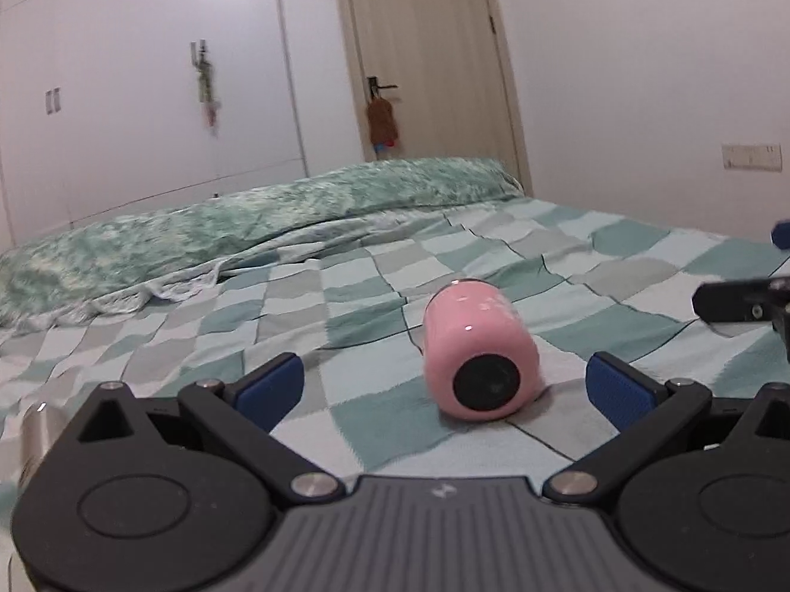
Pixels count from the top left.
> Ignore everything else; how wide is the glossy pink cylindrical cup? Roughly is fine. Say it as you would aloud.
Seventy-eight millimetres
